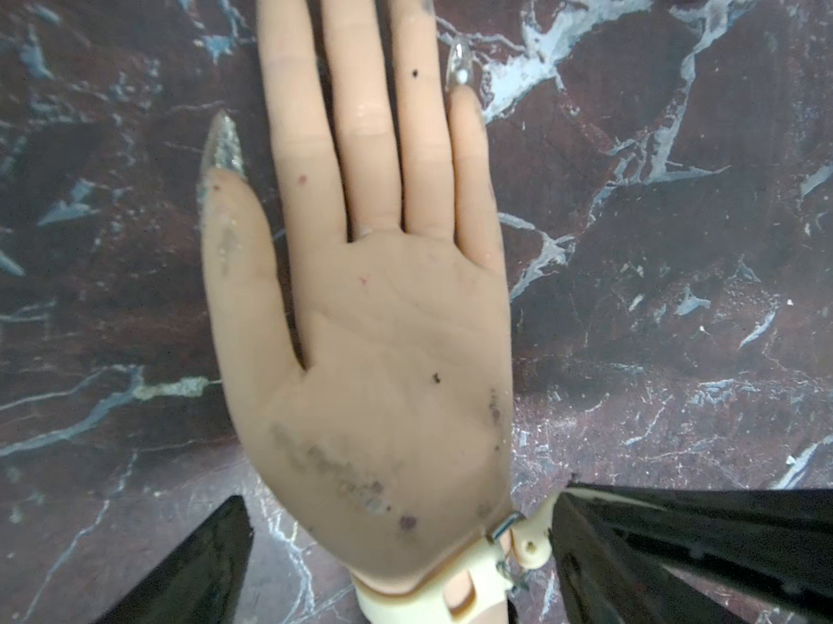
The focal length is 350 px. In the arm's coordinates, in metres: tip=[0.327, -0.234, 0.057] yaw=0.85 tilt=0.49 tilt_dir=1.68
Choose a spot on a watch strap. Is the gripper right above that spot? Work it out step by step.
Watch strap: at (433, 594)
Going straight down, the gripper lands at: (399, 508)
Error right in the image ≈ 0.008 m
Error up in the image ≈ -0.022 m
Image right, in the arm's axes = (cos(yaw), sin(yaw)) = (cos(0.85), sin(0.85)) = (0.660, 0.751)
Image up, in the arm's axes = (-sin(yaw), cos(yaw)) = (-0.751, 0.660)
Move = error right × image right + error up × image up = 0.008 × (0.660, 0.751) + (-0.022) × (-0.751, 0.660) = (0.022, -0.009) m
Goal = tip + move = (0.327, -0.234) + (0.022, -0.009) = (0.349, -0.243) m
Distance to move = √(0.022² + (-0.009)²) = 0.024 m
Lined up (within 0.02 m)? 0.024 ≥ 0.02, so no
